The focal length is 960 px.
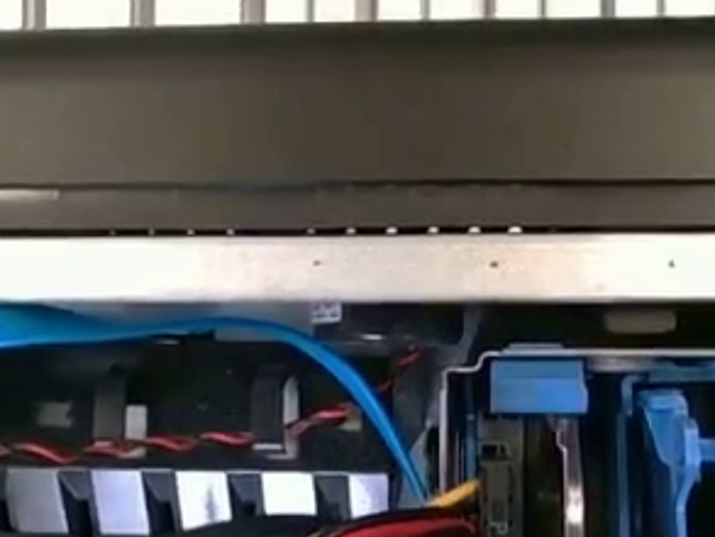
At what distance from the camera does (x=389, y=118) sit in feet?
0.509

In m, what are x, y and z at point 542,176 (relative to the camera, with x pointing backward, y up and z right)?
(-0.151, 0.014, 0.029)

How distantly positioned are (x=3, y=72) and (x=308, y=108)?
5.2cm

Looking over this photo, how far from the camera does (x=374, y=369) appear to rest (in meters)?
0.216

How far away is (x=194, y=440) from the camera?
0.697 ft

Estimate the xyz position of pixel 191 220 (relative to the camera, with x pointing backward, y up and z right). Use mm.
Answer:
(-159, 8, -27)

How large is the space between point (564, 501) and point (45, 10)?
0.277 metres

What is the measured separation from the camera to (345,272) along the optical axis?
6.10 inches

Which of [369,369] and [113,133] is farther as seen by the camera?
[369,369]

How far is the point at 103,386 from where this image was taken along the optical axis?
0.730 feet

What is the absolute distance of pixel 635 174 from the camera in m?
0.149

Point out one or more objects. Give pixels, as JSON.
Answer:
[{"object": "blue data cable", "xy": [74, 325]}]

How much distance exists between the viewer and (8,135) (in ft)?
0.536

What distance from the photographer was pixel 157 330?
183mm

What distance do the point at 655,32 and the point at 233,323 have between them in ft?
0.312

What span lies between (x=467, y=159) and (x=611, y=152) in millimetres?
23

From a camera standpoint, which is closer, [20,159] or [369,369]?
[20,159]
